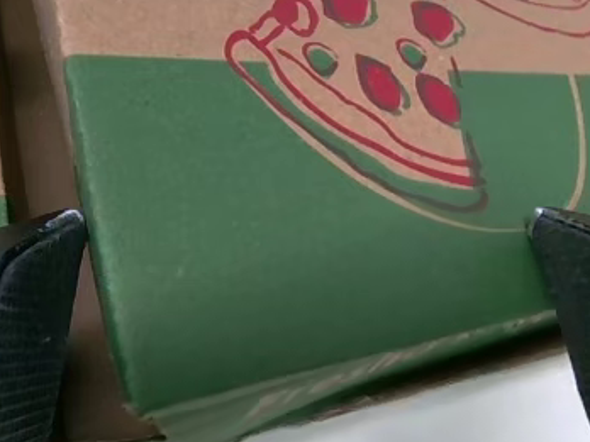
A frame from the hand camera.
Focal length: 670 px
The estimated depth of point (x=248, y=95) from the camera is 0.099 m.
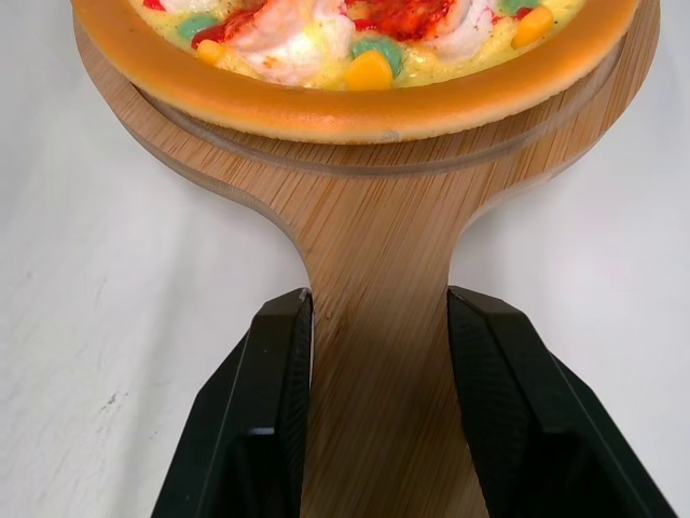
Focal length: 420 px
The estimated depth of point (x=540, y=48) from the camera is 0.096 m.
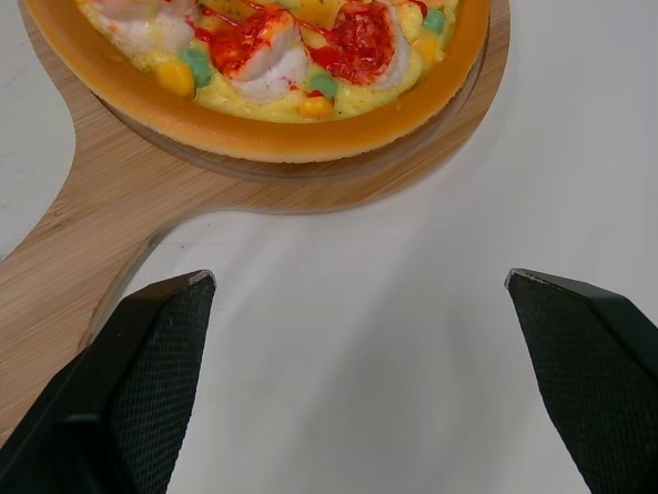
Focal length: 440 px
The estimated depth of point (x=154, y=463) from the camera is 0.068 m.
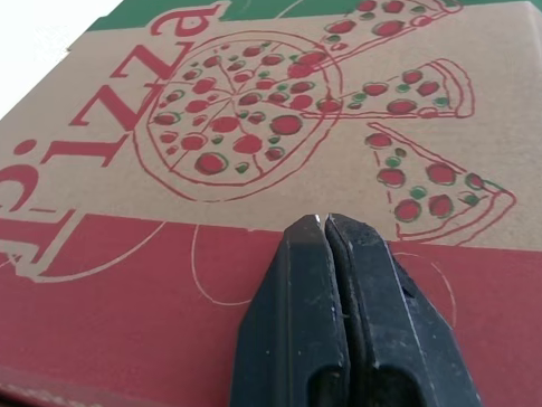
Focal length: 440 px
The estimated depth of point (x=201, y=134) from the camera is 0.144 m.
